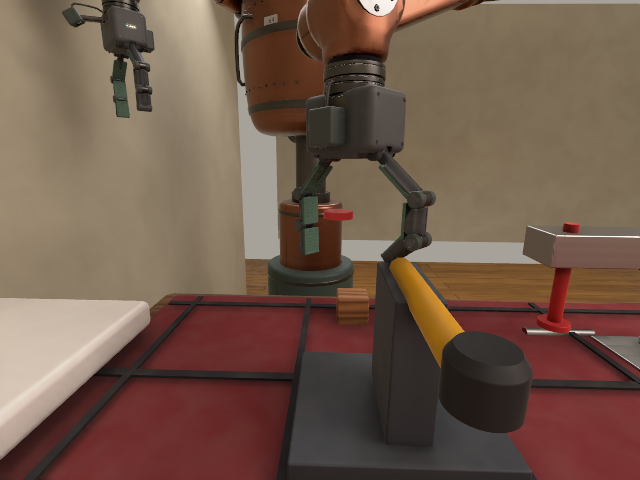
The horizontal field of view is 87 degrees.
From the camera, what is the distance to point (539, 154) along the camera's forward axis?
160.34 inches

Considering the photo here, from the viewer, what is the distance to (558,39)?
148.82 inches

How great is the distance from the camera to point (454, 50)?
383.6cm

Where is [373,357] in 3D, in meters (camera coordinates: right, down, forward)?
(0.058, 0.126, 0.363)

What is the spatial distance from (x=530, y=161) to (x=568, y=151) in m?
0.448

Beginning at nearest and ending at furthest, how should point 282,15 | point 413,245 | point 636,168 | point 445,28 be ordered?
point 413,245 < point 282,15 < point 445,28 < point 636,168

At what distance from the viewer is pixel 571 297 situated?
260.4cm

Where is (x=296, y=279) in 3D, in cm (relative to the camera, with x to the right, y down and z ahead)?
(-7.1, 11.9, 102.1)

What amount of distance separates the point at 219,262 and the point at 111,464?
65.05 inches

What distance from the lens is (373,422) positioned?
0.307 meters

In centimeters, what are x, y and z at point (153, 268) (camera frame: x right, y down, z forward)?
(-58.2, 10.0, 117.8)

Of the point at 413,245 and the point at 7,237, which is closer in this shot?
the point at 413,245

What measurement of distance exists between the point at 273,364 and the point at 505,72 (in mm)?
4582

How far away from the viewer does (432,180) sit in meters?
4.180

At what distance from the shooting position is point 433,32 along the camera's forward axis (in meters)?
3.799

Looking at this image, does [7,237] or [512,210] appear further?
[512,210]

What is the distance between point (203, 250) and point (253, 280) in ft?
4.227

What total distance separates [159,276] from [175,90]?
2.383 feet

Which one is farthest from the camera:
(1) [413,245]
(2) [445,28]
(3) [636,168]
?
(3) [636,168]

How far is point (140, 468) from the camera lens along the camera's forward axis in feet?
0.931

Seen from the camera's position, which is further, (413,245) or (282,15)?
(282,15)

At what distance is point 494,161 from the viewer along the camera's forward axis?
4107mm

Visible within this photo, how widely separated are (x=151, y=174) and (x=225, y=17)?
130.5 cm
